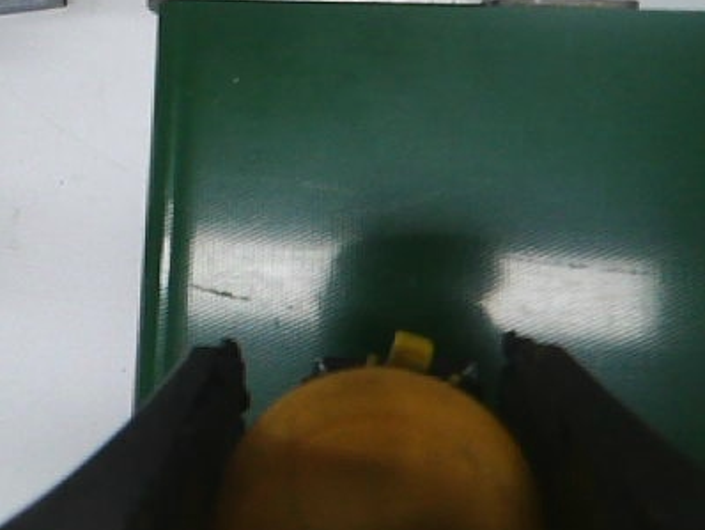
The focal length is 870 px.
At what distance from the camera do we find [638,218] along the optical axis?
190 mm

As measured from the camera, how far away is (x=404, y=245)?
0.195m

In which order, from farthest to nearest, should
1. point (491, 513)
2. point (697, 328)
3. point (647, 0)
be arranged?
point (647, 0) → point (697, 328) → point (491, 513)

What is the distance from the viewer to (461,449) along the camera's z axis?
105 mm

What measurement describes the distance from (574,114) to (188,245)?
92 millimetres

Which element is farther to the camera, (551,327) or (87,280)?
(87,280)

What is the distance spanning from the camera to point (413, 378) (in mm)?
111

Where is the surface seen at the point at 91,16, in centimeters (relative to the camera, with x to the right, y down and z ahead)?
(-8.3, -7.9, 27.5)

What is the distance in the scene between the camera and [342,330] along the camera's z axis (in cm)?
19.6

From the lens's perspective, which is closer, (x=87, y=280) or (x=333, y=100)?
(x=333, y=100)

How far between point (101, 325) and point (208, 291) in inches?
3.38

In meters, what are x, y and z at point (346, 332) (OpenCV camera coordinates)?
(-0.001, 0.015, 0.196)

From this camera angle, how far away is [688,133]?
189 mm

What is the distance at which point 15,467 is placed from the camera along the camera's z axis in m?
0.273

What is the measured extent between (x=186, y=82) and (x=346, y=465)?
0.400 feet

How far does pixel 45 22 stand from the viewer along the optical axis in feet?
0.906

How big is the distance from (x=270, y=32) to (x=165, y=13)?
0.084ft

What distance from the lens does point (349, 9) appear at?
7.70 inches

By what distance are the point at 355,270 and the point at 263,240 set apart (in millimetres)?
22

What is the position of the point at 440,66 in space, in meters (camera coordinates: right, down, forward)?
(0.020, -0.045, 0.194)

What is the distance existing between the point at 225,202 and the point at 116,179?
8.7 cm

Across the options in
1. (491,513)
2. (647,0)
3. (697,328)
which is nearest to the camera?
(491,513)

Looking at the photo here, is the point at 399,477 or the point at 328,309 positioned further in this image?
the point at 328,309
